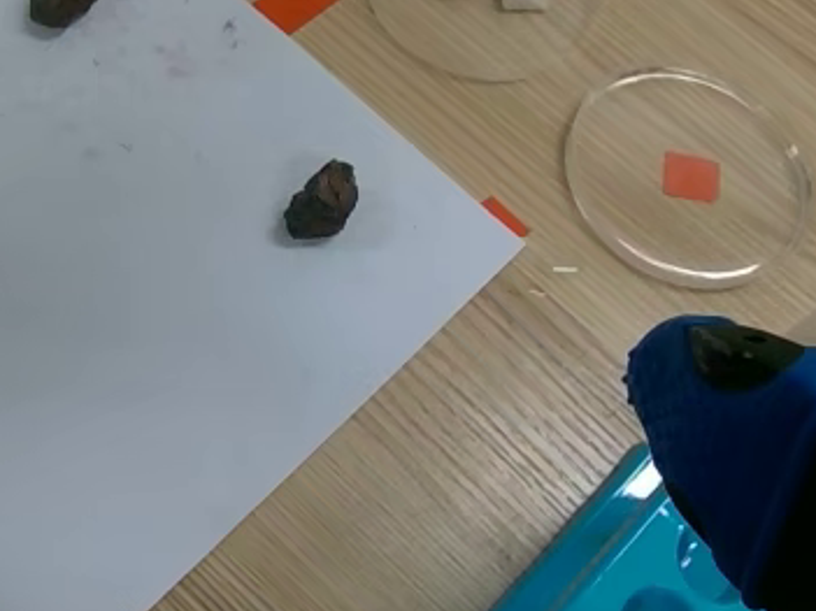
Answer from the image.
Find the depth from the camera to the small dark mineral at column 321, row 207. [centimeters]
Depth: 30.5 cm.
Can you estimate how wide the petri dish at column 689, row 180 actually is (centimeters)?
9.6 cm, roughly.
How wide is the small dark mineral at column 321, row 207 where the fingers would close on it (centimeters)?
Looks like 1.9 cm.
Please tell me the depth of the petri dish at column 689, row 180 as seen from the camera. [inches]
It's about 13.8 in away.
